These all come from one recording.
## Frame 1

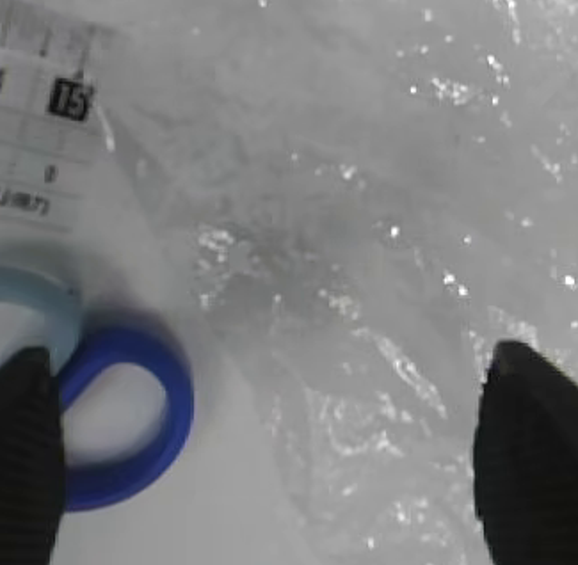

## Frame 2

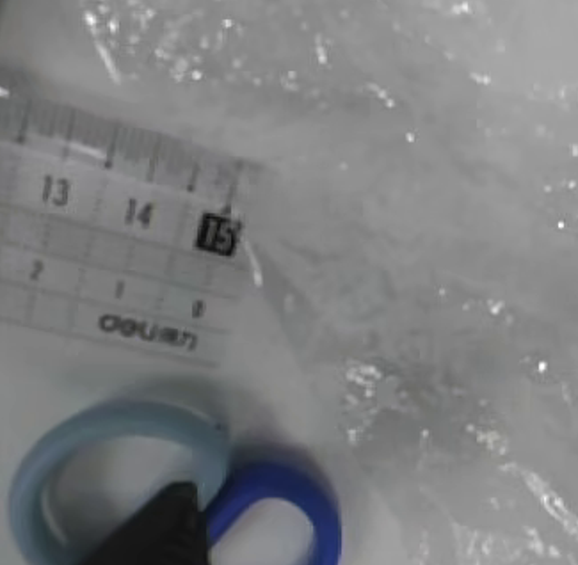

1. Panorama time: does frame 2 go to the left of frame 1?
Yes
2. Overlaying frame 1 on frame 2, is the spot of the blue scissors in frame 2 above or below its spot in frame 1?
Below
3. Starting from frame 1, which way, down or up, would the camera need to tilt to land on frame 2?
Up
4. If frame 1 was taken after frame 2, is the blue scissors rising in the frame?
Yes
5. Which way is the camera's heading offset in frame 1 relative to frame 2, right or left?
Right
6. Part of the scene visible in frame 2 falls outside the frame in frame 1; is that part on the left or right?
Left
